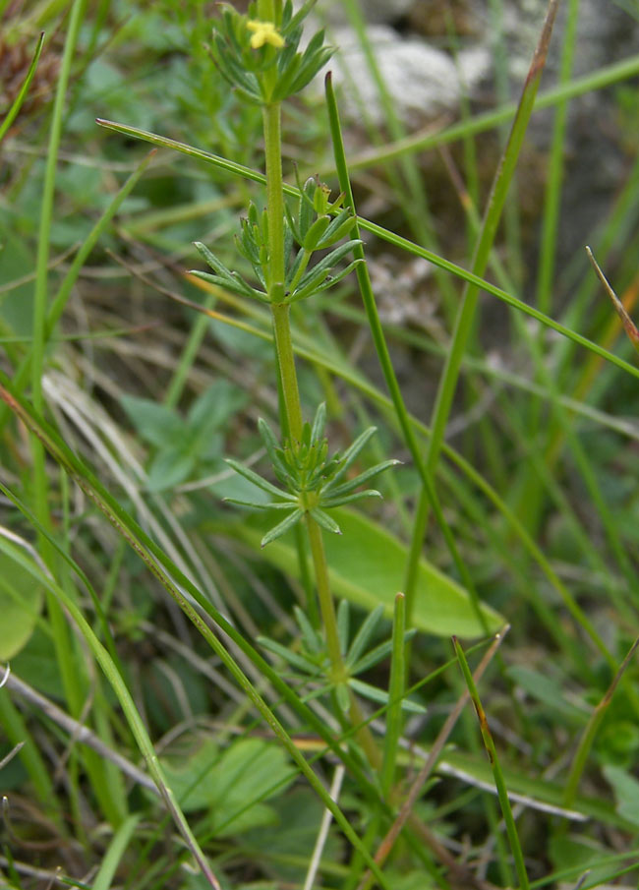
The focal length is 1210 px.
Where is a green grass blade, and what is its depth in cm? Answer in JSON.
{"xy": [384, 353], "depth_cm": 11.8}
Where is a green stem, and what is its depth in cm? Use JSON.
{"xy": [287, 362], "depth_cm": 10.3}
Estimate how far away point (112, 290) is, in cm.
18.1
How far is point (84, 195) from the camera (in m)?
0.164
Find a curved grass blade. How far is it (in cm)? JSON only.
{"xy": [446, 450], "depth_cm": 13.1}
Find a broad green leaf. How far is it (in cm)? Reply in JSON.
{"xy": [377, 573], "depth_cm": 15.1}
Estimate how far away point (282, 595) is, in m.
0.162
